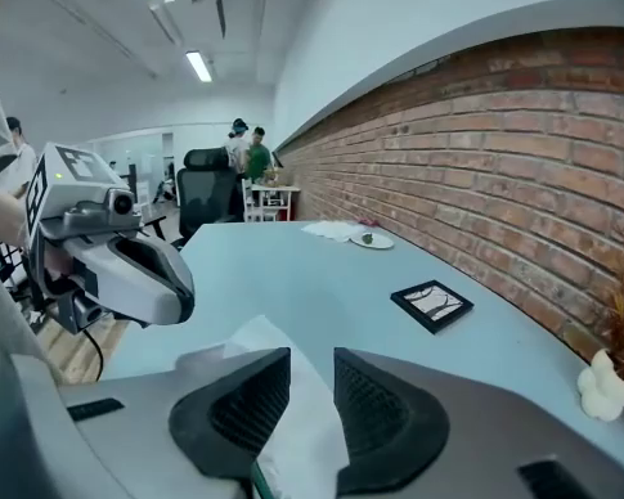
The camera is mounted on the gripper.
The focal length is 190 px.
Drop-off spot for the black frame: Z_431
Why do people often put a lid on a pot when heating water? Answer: To heat it faster
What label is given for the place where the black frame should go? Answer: The black frame should go to Z_431.
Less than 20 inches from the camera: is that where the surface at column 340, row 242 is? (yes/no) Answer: no
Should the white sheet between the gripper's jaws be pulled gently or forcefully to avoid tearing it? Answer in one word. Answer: Gently
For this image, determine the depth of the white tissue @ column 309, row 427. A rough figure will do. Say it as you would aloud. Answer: six inches
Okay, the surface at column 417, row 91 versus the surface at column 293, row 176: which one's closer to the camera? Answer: the surface at column 417, row 91
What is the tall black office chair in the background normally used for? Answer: Sitting at a desk
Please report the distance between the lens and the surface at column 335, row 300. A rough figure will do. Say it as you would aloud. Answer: fourteen inches
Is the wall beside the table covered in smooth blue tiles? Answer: No, the wall beside the table has reddish-brown bricks.
